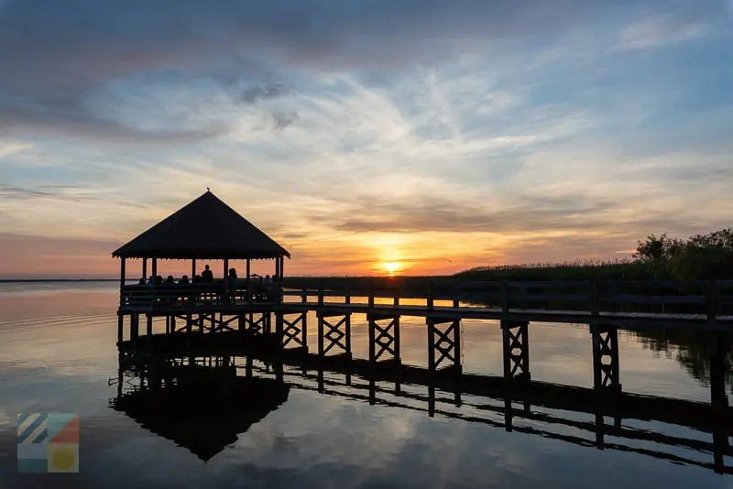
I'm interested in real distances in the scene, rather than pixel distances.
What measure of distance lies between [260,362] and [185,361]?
347cm

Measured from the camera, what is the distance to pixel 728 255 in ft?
121

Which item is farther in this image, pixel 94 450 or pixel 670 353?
pixel 670 353

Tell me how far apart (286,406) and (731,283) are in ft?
41.1

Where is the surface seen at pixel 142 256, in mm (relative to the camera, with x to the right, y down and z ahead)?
(-11282, 623, 27781)

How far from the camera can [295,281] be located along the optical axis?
1143 inches

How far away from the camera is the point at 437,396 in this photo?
16547 mm

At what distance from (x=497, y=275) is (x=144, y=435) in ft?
161

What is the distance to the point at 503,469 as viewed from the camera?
10508mm

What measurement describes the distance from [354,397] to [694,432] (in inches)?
346

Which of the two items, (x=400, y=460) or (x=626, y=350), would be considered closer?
(x=400, y=460)

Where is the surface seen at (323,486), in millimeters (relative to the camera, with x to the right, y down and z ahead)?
(-749, 4259, 9695)

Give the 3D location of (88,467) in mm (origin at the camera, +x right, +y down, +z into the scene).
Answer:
(-5447, 4370, 10805)

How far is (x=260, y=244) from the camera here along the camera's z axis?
27328mm

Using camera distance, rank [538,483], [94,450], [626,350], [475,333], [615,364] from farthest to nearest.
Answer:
[475,333] → [626,350] → [615,364] → [94,450] → [538,483]

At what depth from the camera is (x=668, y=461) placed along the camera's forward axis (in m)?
10.8

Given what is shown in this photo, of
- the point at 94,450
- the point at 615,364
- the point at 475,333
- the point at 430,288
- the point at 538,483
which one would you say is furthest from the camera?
the point at 475,333

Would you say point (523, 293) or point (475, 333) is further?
point (475, 333)

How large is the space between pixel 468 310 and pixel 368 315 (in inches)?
194

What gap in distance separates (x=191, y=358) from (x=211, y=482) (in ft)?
47.8

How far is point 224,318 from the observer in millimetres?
47250

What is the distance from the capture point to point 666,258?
171ft

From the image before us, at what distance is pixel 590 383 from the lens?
18.1 m
